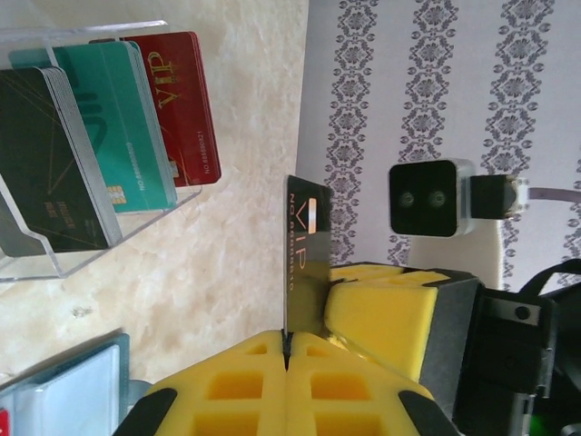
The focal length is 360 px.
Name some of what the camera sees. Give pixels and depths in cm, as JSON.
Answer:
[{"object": "black credit card", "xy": [306, 259], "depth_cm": 10.4}]

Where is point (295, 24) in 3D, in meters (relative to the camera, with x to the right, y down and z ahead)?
(0.017, -0.306, 0.553)

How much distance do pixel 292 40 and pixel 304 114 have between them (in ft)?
0.51

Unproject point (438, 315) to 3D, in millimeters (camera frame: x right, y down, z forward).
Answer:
(57, 35, 131)

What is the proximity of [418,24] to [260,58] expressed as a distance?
336mm

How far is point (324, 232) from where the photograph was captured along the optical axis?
0.12 meters

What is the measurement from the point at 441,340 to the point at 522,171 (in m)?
0.56

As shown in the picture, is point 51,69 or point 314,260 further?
point 51,69

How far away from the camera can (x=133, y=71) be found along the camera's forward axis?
16.6 cm

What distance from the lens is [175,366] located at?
34.6 cm

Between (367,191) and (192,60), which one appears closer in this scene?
(192,60)

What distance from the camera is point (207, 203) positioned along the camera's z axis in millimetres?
370

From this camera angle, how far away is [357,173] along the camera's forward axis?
66.0 cm

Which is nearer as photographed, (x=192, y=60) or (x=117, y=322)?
(x=192, y=60)

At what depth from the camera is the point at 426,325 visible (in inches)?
4.95

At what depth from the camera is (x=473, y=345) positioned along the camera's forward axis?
0.525 ft

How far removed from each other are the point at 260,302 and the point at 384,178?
31.2 cm

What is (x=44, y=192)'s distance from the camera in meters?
0.16
